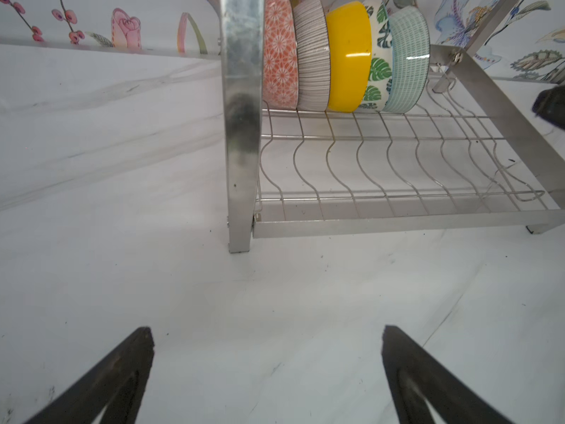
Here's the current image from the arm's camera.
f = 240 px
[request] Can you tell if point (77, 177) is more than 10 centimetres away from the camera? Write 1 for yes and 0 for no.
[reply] 1
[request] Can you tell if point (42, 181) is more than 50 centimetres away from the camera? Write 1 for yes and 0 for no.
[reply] 0
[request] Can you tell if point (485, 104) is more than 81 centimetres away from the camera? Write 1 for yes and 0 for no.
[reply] 0
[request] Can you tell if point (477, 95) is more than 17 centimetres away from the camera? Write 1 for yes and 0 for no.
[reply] 1
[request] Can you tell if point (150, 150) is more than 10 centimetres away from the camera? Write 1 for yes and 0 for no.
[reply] 1
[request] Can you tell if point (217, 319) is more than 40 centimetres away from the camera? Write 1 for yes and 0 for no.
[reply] 0
